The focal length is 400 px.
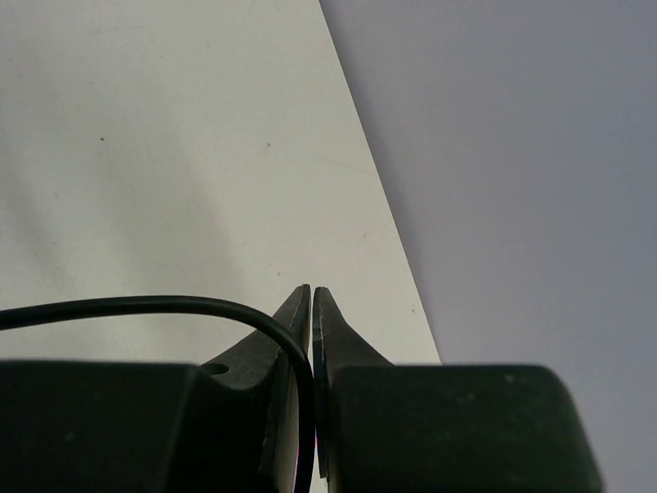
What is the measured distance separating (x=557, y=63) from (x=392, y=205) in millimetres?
266

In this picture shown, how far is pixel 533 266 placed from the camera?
0.464 meters

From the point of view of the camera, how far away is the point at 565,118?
1.308 ft

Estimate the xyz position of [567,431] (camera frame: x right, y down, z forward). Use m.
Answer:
(0.019, 0.014, 0.032)

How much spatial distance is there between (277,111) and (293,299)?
1.329 feet

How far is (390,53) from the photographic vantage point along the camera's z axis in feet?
1.717

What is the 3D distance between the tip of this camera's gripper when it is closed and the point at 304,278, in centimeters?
31.9

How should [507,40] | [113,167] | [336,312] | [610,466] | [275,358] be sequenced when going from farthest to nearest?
1. [610,466]
2. [507,40]
3. [113,167]
4. [336,312]
5. [275,358]

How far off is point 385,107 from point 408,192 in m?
0.121

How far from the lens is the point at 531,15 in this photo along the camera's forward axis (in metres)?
0.395

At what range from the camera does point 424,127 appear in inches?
20.41

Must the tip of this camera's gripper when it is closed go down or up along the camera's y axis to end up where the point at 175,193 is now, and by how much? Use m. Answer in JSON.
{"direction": "up", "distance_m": 0.074}

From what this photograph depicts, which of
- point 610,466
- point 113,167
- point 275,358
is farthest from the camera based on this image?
point 610,466

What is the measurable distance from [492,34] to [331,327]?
0.445 m

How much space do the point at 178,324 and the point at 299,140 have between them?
262 mm

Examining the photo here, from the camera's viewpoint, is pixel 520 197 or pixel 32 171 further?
pixel 520 197

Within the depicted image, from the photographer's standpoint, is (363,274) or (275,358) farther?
(363,274)

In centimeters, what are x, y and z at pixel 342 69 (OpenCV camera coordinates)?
(2.0, -26.6, 58.2)

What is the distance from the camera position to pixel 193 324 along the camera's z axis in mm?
382

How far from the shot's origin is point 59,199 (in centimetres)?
33.3

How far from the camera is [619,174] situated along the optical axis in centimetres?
37.9

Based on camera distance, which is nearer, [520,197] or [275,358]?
[275,358]

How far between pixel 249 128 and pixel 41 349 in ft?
0.966

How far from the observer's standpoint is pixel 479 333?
21.37 inches

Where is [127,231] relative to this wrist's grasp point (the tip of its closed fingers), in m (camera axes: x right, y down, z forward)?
(-0.175, -0.036, 0.211)

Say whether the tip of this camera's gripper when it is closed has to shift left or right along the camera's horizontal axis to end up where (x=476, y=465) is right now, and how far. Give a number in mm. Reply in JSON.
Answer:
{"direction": "right", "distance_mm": 17}

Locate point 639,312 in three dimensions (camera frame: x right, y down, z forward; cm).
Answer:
(31.2, 6.0, 39.9)
